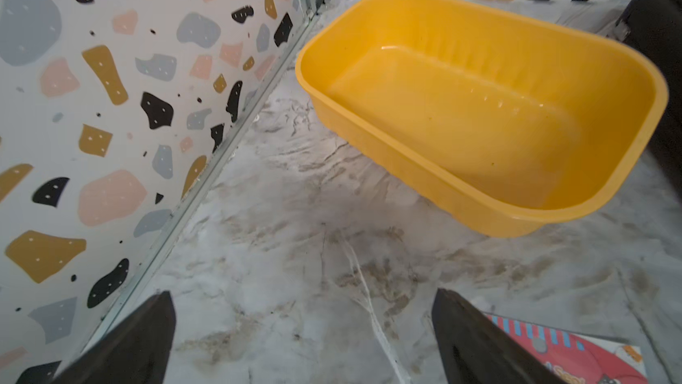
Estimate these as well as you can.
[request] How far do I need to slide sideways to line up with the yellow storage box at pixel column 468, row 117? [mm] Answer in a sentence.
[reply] The lateral shift required before the jaws line up with the yellow storage box at pixel column 468, row 117 is 158 millimetres right.
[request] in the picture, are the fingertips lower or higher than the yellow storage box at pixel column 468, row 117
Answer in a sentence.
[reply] The fingertips are lower in the picture.
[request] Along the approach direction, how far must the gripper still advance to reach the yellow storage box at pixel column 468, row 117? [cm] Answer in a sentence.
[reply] Depth-wise, along the approach, the yellow storage box at pixel column 468, row 117 lies in front of the fingers by 18.7 centimetres.
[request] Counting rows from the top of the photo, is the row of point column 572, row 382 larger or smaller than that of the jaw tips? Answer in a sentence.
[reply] The row number is larger for point column 572, row 382.
